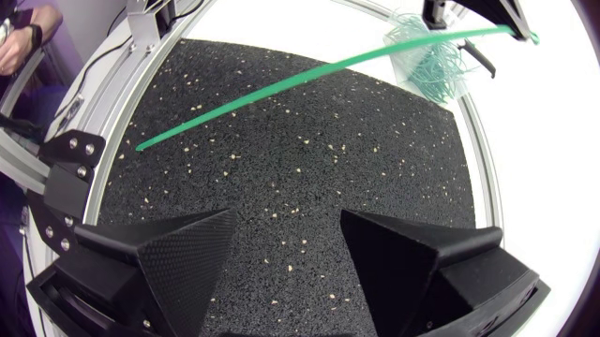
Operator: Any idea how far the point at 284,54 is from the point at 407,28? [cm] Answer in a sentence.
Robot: The estimated distance from the point at 407,28 to the point at 284,54 is 27.2 centimetres.
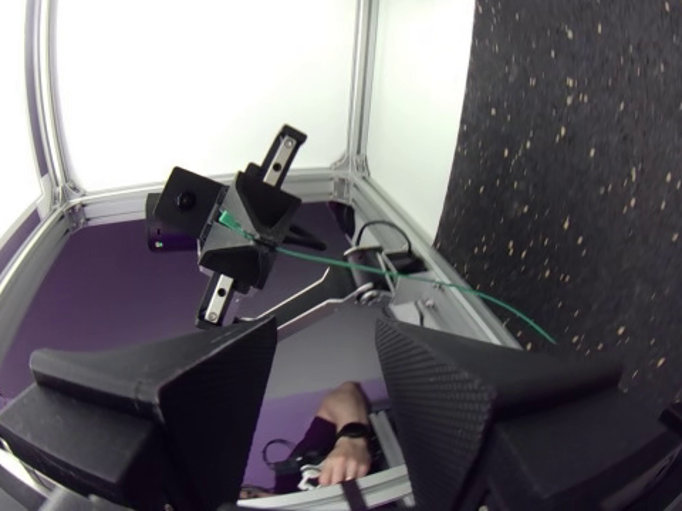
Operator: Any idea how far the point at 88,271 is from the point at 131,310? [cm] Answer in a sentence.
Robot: The estimated distance from the point at 131,310 to the point at 88,271 is 66.8 centimetres.
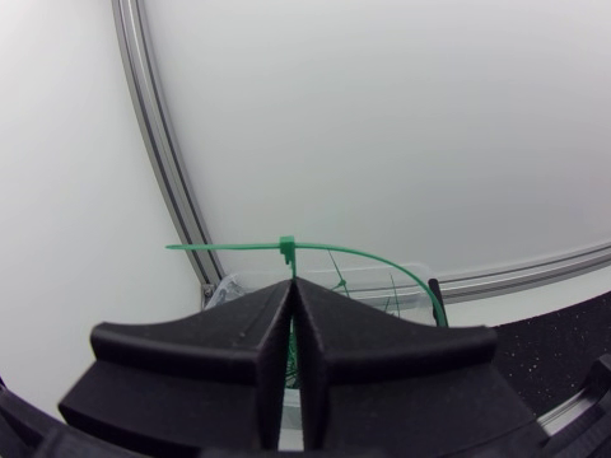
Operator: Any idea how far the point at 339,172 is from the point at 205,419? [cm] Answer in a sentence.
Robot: The estimated distance from the point at 205,419 to the point at 339,172 is 43.1 centimetres.
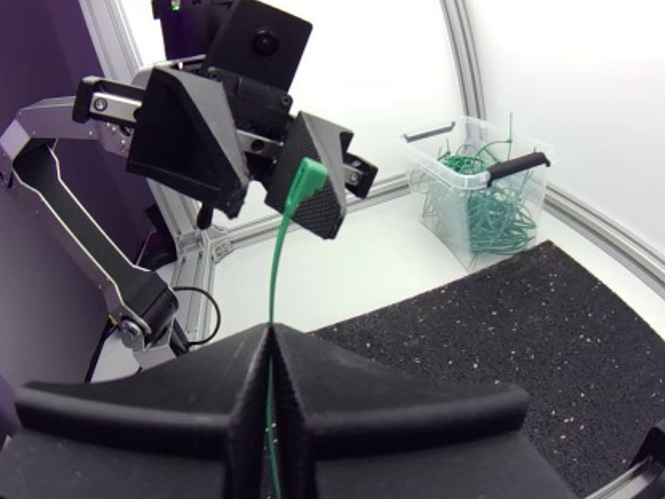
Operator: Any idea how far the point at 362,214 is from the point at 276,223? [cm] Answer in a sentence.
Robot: The estimated distance from the point at 276,223 to the point at 362,214 is 19.5 centimetres.
